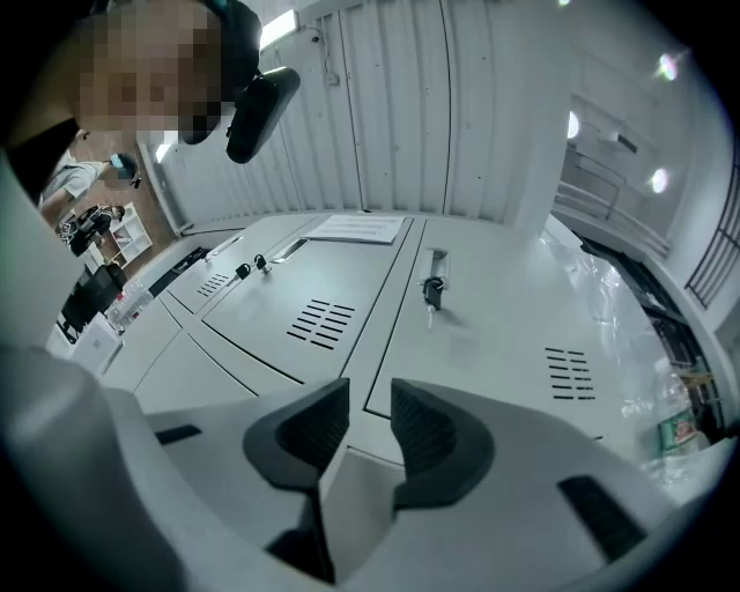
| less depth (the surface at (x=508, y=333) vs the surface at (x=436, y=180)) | The surface at (x=508, y=333) |
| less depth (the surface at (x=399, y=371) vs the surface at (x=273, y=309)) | The surface at (x=399, y=371) |
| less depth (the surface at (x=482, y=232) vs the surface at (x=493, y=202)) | The surface at (x=482, y=232) |
